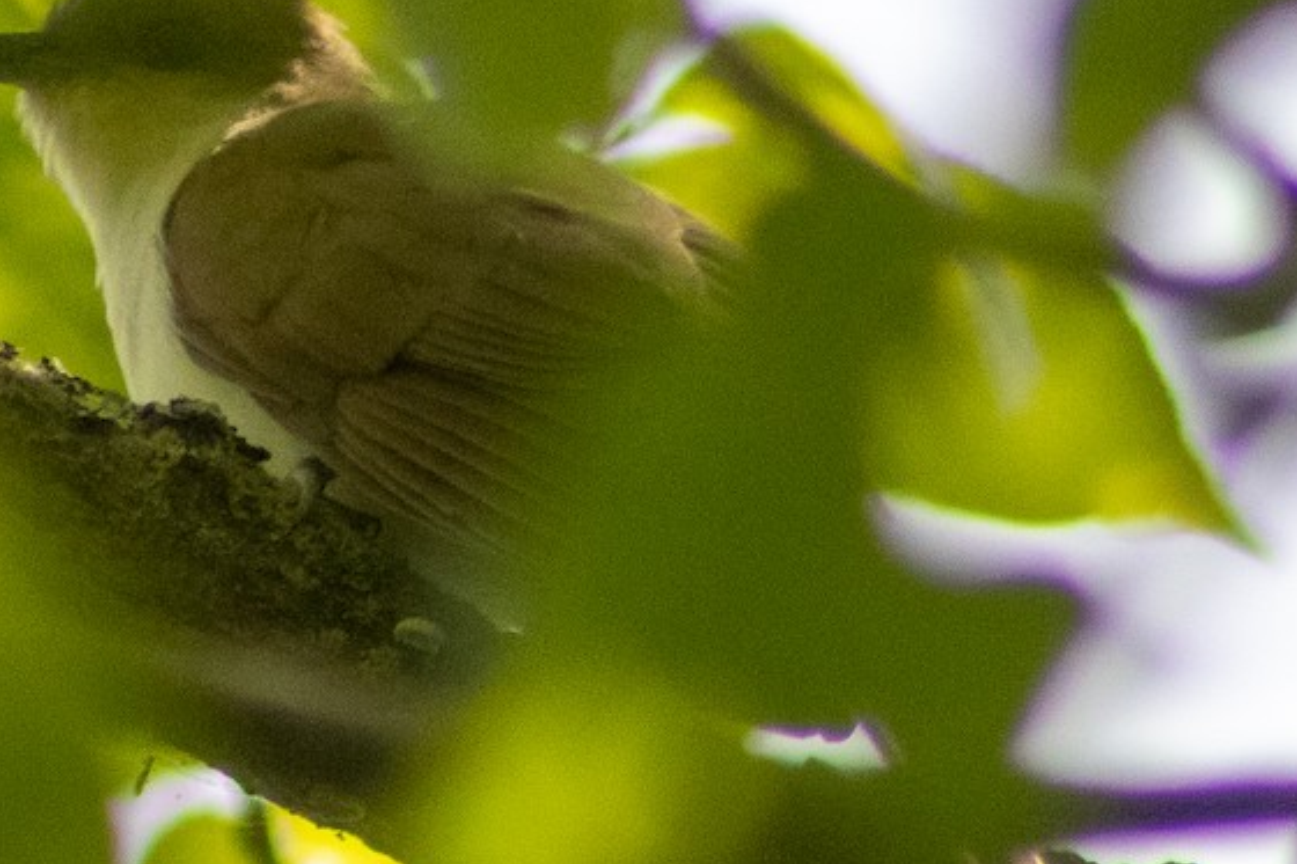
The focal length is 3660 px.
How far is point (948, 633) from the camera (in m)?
0.383
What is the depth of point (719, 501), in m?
0.378
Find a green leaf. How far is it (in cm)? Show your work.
Position in the image: (793, 522)
Edges: (753, 232), (943, 832)
Size in pixels = √((943 − 753)² + (832 − 232)²) = 629 px
Actual size ≈ 6.5 cm
Distance from the camera = focal length × actual size / size in pixels = 3660 × 6.5 / 629 = 37.8 cm
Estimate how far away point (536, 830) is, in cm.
41.4
